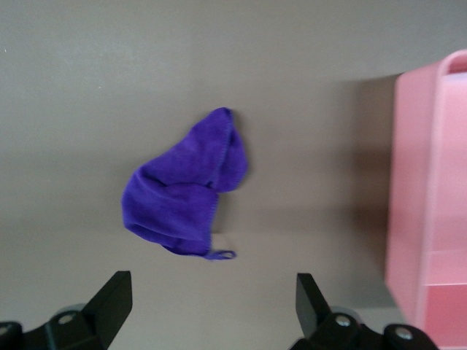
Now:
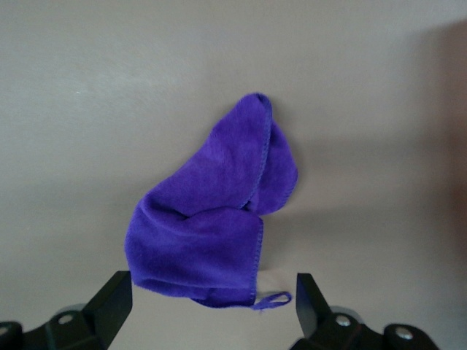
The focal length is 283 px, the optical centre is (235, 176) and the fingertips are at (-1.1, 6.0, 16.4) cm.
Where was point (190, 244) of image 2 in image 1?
[166, 205]
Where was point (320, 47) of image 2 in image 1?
[274, 81]
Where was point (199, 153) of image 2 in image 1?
[180, 143]
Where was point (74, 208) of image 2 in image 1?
[85, 170]
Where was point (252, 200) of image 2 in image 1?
[213, 181]
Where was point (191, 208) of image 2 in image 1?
[169, 180]
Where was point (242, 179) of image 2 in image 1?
[206, 165]
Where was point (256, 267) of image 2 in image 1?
[209, 226]
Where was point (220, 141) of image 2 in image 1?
[195, 137]
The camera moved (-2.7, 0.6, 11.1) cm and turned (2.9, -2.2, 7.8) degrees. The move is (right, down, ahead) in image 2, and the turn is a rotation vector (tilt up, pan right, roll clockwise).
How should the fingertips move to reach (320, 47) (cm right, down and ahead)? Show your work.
Same point in image 1: (274, 81)
Lens distortion: small
Corrected for the turn = (274, 81) rotated by (-2.9, 2.2, -7.8) degrees = (272, 91)
Shift in x = 272 - 320 = -48 px
Pixels from centre = 272 - 235 = 37 px
Depth = (focal length * move right - pixels from centre * move ahead) / shift = (283 * (-2.7) - 37 * 11.1) / (-48) = (-764.1 - 410.7) / (-48) = -1174.8 / (-48) = 24.5 cm
Right of the camera = (x - centre x) * depth / focal length = (320 - 235) * 24.5 / 283 = 7.4 cm
Down from the camera = (y - centre y) * depth / focal length = (47 - 176) * 24.5 / 283 = -11.2 cm
From the fingertips = (right, down, depth) - fingertips = (7.4, -11.2, 24.5) - (-1.1, 6.0, 16.4) = (8.5, -17.2, 8.1) cm
Between the fingers? no
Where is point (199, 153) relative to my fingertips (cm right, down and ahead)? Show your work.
Same point in image 1: (180, 143)
Lens distortion: small
Corrected for the turn = (180, 143) rotated by (-2.9, 2.2, -7.8) degrees = (188, 165)
Shift in y = 165 - 153 = 12 px
Pixels from centre = 165 - 176 = -11 px
Depth = (focal length * move down - pixels from centre * move ahead) / shift = (283 * 0.6 - (-11) * 11.1) / 12 = (169.8 - (-122.1)) / 12 = 291.9 / 12 = 24.3 cm
Right of the camera = (x - centre x) * depth / focal length = (199 - 235) * 24.3 / 283 = -3.1 cm
Down from the camera = (y - centre y) * depth / focal length = (153 - 176) * 24.3 / 283 = -2.0 cm
From the fingertips = (right, down, depth) - fingertips = (-3.1, -2.0, 24.3) - (-1.1, 6.0, 16.4) = (-2.0, -8.0, 7.9) cm
Between the fingers? no
